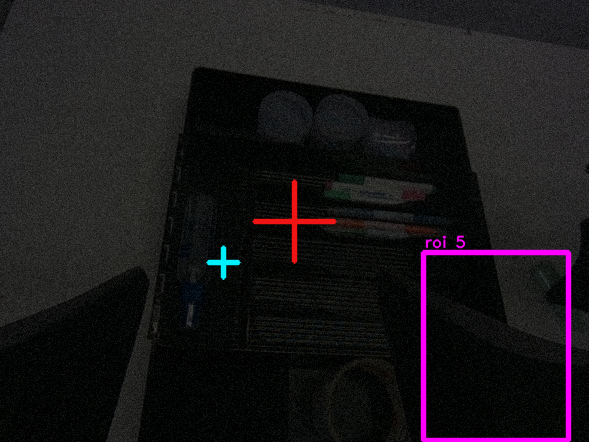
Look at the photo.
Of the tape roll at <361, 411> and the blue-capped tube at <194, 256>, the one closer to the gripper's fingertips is the blue-capped tube.
